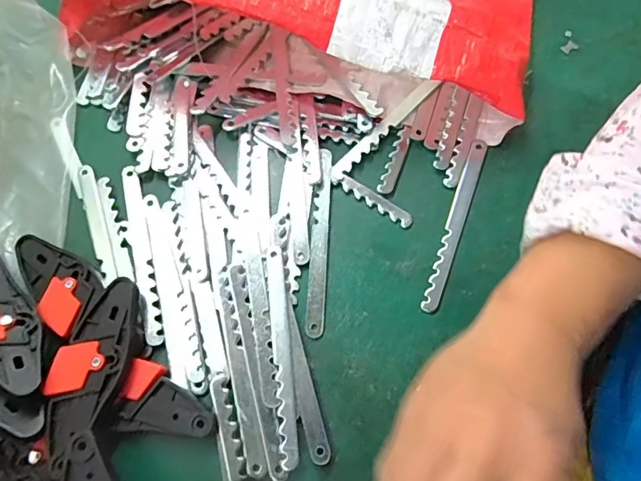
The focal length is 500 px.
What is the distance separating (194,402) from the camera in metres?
0.335

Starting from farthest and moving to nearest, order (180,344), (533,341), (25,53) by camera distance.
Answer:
(25,53), (180,344), (533,341)

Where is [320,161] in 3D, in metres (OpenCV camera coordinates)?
(0.000, -0.063, 0.401)

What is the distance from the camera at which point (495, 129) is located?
413 millimetres

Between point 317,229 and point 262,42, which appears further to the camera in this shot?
point 262,42

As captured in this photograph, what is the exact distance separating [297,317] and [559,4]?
37.3 cm

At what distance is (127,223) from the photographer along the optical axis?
1.277ft

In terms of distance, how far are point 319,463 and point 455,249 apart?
0.585 ft

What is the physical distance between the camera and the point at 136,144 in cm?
40.7

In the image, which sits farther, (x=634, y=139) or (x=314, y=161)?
(x=314, y=161)

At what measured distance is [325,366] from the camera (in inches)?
13.74

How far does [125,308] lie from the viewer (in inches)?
13.58

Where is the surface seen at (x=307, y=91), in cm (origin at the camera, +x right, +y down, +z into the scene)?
(-1.1, -12.4, 41.9)

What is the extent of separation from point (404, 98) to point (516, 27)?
111 mm

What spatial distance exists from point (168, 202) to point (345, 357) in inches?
7.17

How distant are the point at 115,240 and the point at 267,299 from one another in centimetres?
12.9

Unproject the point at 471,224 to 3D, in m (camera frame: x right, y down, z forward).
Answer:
(0.116, -0.012, 0.386)

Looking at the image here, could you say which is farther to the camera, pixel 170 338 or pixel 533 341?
pixel 170 338

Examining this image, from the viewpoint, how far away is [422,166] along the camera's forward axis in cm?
40.5

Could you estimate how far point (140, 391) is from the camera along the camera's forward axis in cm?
33.5

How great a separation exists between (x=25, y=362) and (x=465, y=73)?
36.2 centimetres

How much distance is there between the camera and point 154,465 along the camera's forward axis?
32.2cm

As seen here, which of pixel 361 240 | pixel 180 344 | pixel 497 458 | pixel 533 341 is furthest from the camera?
pixel 361 240
